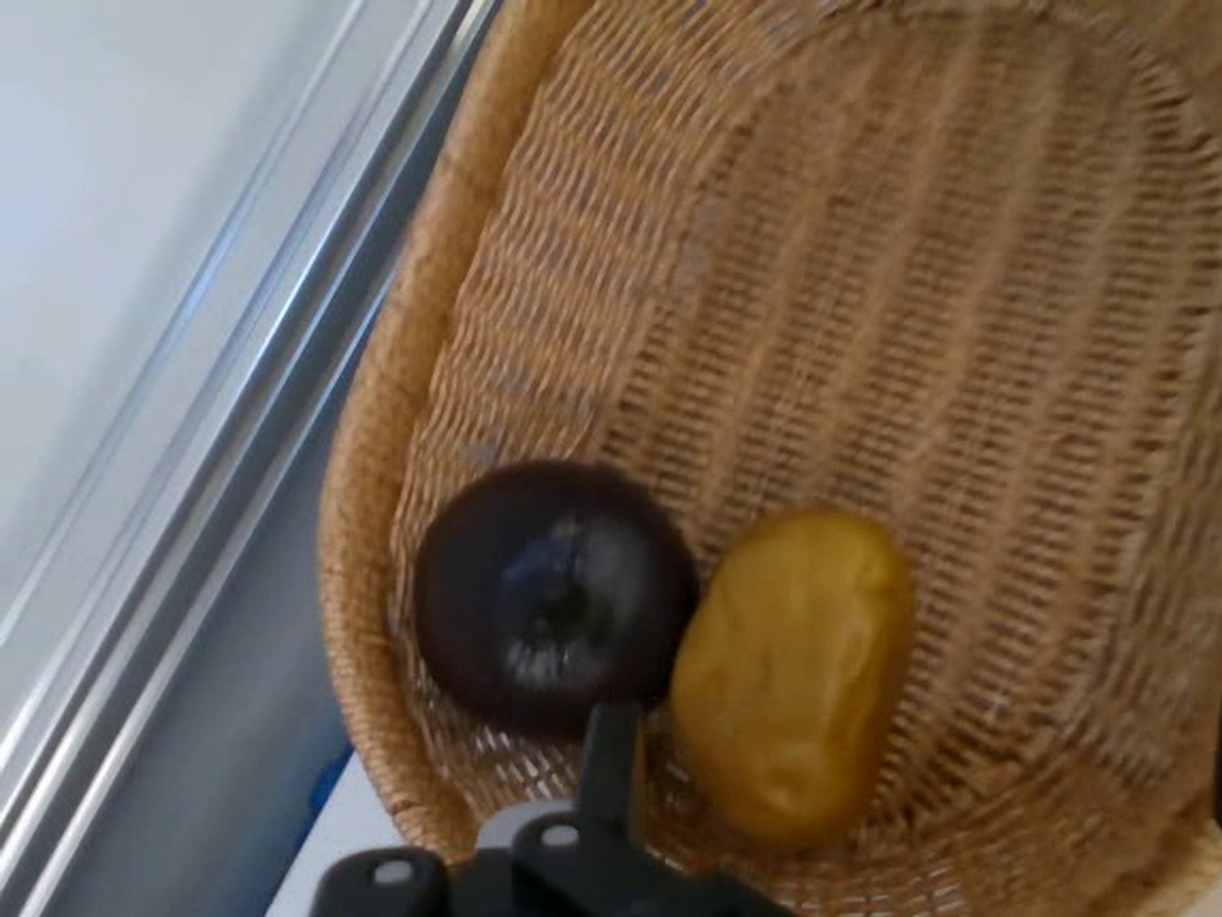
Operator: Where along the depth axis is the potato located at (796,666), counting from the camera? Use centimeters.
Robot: 33.4 cm
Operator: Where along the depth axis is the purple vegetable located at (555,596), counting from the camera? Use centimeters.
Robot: 34.3 cm
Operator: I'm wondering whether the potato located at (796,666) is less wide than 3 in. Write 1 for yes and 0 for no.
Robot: 1
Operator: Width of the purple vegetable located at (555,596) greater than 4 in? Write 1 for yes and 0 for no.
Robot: 0
